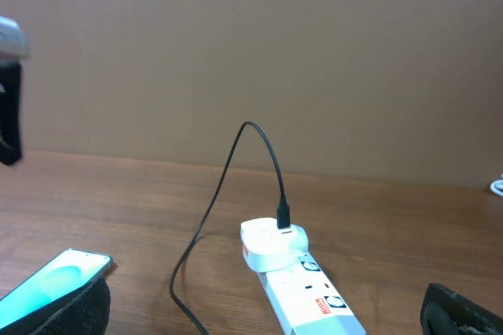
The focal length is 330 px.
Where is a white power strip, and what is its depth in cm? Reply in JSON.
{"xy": [325, 333], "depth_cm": 27.8}
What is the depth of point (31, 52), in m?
0.637
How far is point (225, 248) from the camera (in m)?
0.422
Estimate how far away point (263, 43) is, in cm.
56.1
